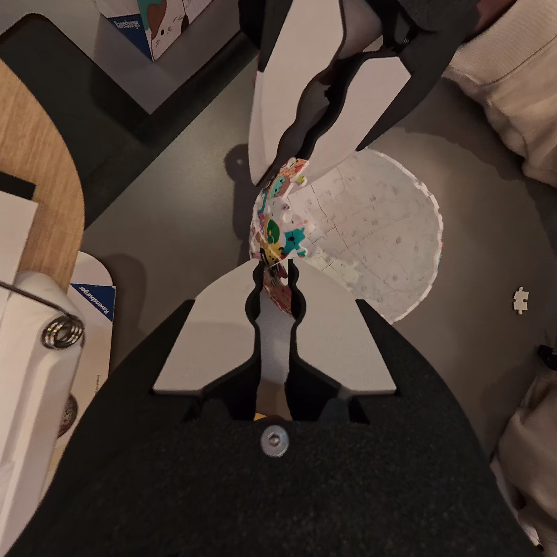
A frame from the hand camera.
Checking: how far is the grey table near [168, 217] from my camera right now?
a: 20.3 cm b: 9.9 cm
a
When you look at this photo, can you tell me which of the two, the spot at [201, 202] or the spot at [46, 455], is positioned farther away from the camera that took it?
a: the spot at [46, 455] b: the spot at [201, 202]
b
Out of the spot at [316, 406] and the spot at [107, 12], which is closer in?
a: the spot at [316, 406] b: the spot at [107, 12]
a
